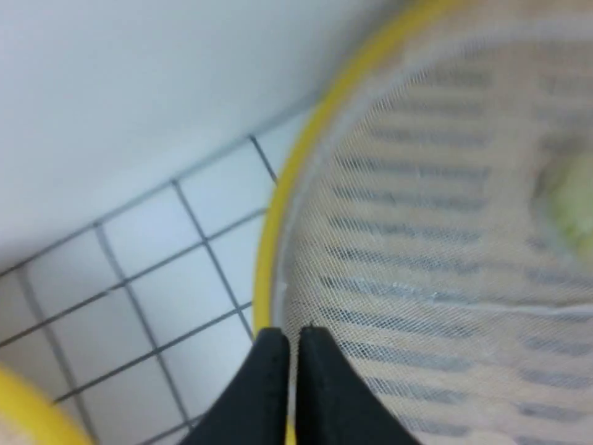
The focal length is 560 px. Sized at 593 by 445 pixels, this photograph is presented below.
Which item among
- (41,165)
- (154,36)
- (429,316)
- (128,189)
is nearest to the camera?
(154,36)

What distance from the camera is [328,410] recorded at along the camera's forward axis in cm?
8.2

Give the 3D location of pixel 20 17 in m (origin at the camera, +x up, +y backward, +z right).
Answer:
(0.053, -0.144, -0.071)

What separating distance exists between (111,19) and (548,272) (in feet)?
0.63

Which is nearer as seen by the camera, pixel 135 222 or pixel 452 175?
pixel 452 175

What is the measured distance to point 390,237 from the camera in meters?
0.24

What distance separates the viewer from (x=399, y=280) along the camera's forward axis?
0.24 metres

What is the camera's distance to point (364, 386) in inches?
3.54

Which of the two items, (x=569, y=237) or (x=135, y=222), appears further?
(x=135, y=222)

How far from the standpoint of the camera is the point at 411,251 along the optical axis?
24.0 cm

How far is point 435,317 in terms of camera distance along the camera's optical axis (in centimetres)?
23.6

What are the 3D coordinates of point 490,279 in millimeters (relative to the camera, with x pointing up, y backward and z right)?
(-24, -238, 82)

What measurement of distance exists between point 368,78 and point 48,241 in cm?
18.0

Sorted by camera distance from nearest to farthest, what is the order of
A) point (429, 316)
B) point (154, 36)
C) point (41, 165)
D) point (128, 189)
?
point (154, 36) → point (41, 165) → point (429, 316) → point (128, 189)

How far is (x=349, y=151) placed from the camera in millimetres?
237

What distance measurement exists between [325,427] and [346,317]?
0.16 m

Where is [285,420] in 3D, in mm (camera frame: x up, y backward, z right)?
(-29, -82, -2)

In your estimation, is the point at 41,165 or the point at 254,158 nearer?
the point at 41,165

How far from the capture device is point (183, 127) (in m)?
0.24

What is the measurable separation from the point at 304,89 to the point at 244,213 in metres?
0.07

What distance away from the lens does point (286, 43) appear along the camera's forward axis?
22.3cm

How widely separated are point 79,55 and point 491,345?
19.0 centimetres

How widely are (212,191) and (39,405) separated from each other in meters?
0.13
